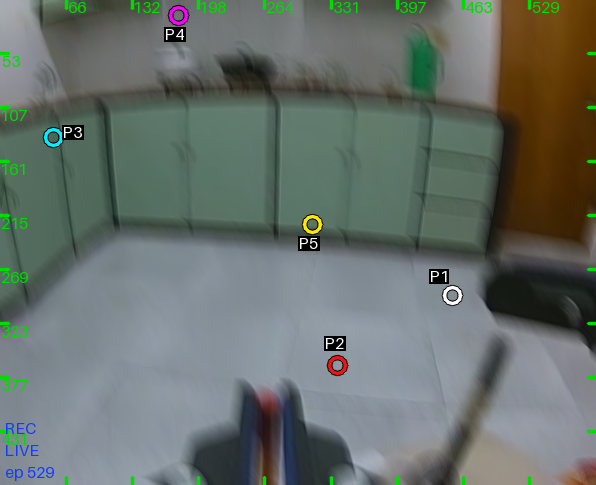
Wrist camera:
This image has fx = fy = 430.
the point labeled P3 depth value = 1.67 meters.
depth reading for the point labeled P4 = 2.36 meters.
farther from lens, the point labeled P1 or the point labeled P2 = The point labeled P1.
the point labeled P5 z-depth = 2.18 meters.
